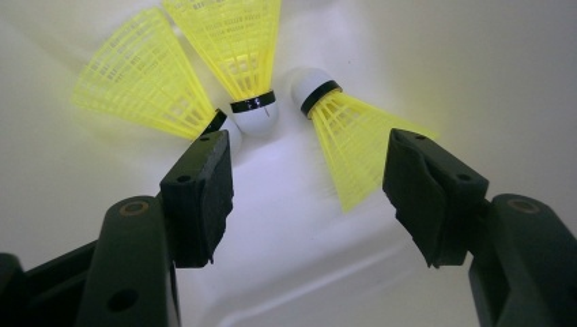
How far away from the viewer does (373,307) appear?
20.3 centimetres

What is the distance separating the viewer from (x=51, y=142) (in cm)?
18.1

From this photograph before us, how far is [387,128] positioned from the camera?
15.4cm

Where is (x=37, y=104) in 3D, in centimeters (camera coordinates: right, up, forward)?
(-15.3, 3.6, 17.9)

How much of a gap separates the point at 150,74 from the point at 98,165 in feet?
0.266

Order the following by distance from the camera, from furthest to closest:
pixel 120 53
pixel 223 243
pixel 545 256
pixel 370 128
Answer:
pixel 223 243, pixel 370 128, pixel 120 53, pixel 545 256

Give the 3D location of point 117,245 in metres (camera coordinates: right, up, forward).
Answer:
(-0.036, -0.017, 0.062)

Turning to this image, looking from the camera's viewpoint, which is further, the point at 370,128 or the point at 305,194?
the point at 305,194

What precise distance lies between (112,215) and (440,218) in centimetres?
8.3

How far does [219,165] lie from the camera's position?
0.095 metres

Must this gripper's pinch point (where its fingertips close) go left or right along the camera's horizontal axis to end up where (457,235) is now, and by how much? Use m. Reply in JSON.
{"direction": "right", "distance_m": 0.040}

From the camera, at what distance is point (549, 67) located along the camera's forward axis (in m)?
0.207

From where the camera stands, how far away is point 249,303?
19.5cm

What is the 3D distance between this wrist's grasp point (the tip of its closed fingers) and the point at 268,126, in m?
0.068

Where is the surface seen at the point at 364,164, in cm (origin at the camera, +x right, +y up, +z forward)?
(4.0, 0.0, 15.7)

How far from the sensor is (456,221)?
0.250 feet

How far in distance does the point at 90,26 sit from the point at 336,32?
15.2cm

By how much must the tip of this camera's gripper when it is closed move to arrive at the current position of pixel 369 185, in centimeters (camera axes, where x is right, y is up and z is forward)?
(3.8, -1.6, 4.8)

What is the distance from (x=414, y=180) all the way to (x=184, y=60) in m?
0.127

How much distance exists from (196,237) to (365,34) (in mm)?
174

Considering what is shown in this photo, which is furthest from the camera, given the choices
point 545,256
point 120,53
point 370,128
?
point 370,128

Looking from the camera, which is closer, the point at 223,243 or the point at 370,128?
the point at 370,128

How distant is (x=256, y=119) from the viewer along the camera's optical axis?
0.544 feet

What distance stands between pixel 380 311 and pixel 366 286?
0.022 meters

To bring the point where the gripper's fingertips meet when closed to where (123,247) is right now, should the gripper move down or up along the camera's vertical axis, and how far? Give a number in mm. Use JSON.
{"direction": "down", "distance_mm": 22}

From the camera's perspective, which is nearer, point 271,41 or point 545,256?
point 545,256

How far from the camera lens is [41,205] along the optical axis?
7.22 inches
